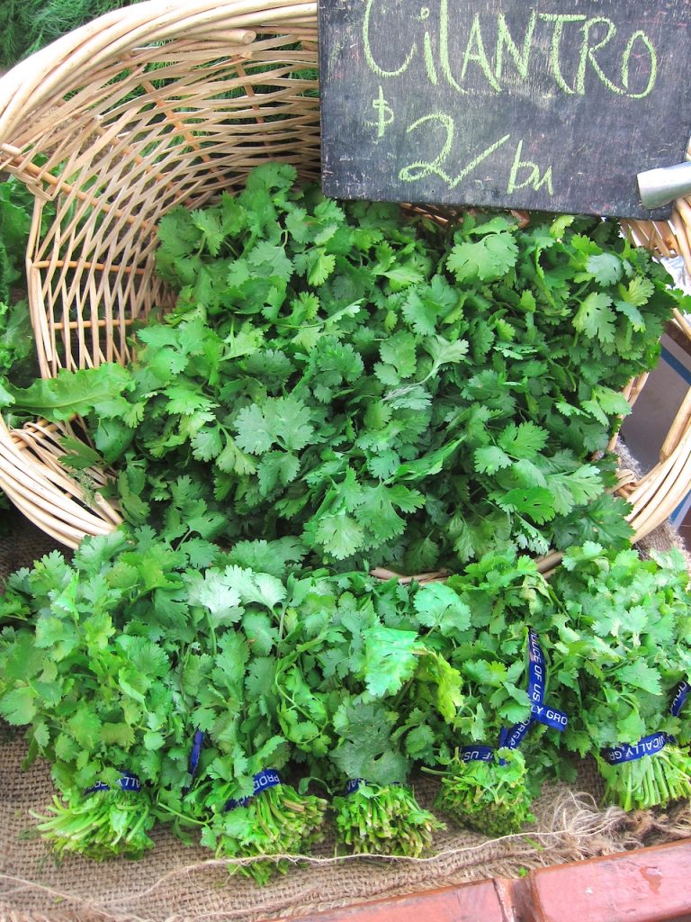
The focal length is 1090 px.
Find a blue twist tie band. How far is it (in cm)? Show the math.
Position in the image: (534, 699)
Edges: (516, 747), (536, 632)
Apparent size = √((536 - 516)² + (747 - 632)²) = 117 px
True size ≈ 9.6 cm
Depth = focal length × true size / apparent size = 1090 × 9.6 / 117 = 89.4 cm
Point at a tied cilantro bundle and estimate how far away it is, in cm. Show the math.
Position in the image: (491, 687)
Edges: (491, 557), (494, 834)
Apparent size = √((494 - 491)² + (834 - 557)²) = 277 px
True size ≈ 22.8 cm
Depth = focal length × true size / apparent size = 1090 × 22.8 / 277 = 89.7 cm
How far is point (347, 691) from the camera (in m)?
0.891
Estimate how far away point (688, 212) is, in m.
1.050
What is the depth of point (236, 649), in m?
0.891
